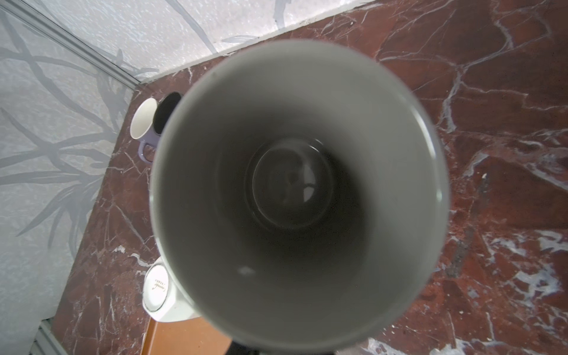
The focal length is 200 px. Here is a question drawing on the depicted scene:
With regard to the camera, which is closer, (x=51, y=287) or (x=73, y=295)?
(x=73, y=295)

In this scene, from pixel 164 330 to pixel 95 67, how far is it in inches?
29.79

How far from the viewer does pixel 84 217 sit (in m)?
0.633

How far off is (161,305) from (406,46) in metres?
0.437

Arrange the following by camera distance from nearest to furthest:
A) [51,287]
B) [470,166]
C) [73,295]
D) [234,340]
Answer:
[234,340], [470,166], [73,295], [51,287]

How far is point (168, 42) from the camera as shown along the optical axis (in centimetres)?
54.1

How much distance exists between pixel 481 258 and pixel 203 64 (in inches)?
24.32

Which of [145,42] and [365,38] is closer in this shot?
[365,38]

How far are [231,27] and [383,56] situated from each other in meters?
0.353

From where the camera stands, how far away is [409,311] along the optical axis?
0.207 meters

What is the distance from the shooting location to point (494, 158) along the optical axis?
20.8 cm

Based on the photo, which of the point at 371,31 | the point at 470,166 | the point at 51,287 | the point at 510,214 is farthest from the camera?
the point at 51,287

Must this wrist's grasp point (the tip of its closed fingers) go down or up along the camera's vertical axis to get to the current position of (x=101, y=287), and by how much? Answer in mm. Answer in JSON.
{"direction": "down", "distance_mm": 190}

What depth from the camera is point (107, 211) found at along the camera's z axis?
556 millimetres

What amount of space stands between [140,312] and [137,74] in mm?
694

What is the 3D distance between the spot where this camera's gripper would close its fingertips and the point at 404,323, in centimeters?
19.7

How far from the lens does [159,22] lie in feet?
1.608

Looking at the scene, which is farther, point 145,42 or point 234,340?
point 145,42

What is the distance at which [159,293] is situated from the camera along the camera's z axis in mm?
224

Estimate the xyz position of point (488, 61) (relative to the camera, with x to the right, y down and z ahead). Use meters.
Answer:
(0.247, -0.128, 0.233)

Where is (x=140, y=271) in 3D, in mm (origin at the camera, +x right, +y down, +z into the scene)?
(-289, 184, 424)

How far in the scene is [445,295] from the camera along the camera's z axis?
0.199m

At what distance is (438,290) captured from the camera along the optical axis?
20.1cm

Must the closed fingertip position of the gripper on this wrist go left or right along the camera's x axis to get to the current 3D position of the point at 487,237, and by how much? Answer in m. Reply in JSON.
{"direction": "right", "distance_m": 0.208}

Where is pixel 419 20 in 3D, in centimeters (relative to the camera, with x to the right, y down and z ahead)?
(20.3, -21.1, 28.4)

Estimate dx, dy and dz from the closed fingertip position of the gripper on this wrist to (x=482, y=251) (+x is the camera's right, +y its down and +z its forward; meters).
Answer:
(0.202, 0.015, 0.100)

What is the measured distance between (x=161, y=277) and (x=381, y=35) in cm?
43.4
